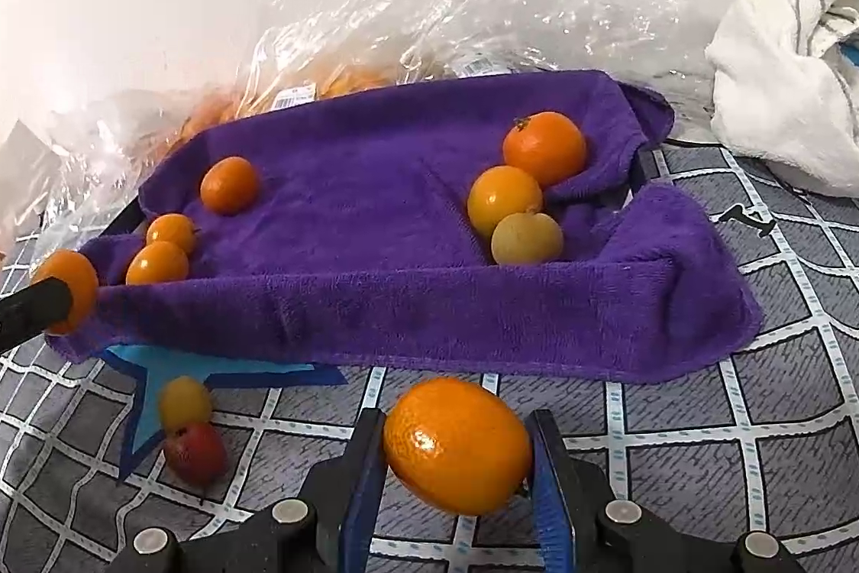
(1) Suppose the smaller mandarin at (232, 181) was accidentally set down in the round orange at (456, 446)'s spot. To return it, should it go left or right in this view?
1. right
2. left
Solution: 2. left
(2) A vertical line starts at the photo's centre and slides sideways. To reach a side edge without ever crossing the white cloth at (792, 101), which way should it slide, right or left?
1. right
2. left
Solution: 2. left
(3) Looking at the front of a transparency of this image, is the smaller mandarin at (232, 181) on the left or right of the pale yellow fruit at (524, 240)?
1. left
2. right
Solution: 1. left
